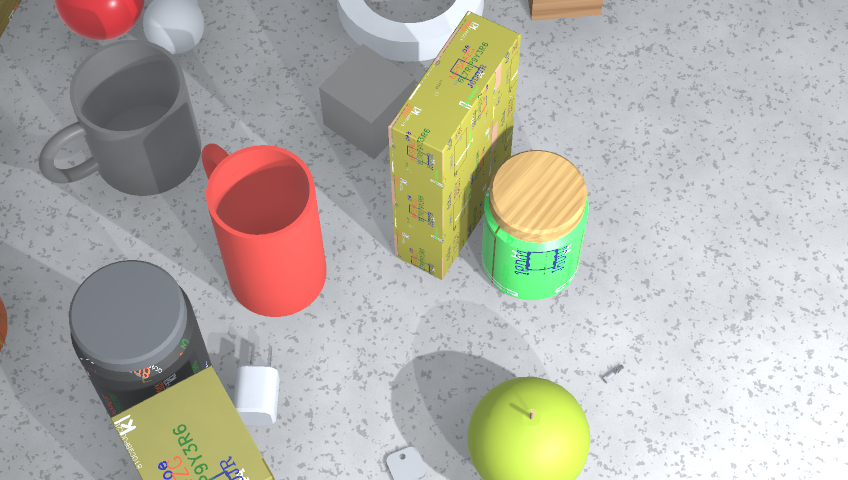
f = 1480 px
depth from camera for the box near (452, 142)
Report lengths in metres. 0.855m
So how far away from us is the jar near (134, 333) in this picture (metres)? 0.841m
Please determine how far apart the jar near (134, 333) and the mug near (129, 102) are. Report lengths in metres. 0.259m
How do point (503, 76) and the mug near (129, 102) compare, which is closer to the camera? Point (503, 76)
